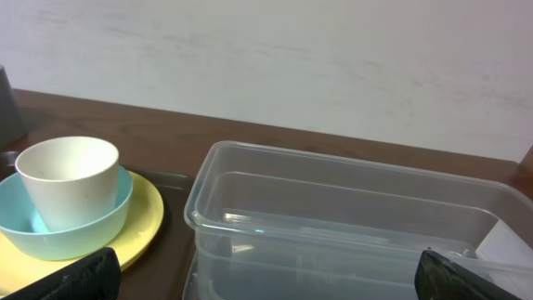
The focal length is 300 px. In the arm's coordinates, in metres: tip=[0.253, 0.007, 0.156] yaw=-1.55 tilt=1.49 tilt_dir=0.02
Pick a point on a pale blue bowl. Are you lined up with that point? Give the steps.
Pale blue bowl: pixel (99, 223)
Going straight down, the gripper lands: below the image
Gap right in the image ≈ -0.133 m
Gap up in the image ≈ 0.135 m
Image right, in the arm's axes = (cos(yaw), sin(yaw)) = (cos(-1.55), sin(-1.55)) = (0.021, -1.000)
Image up, in the arm's axes = (-sin(yaw), cos(yaw)) = (1.000, 0.021)
Move = gap right × image right + gap up × image up = -0.133 × (0.021, -1.000) + 0.135 × (1.000, 0.021) = (0.132, 0.136) m
Target = tip + move = (0.253, 0.007) + (0.132, 0.136) = (0.385, 0.143) m
Distance to move = √(0.132² + 0.136²) = 0.190 m
Lined up (within 0.02 m)? 0.190 ≥ 0.02, so no
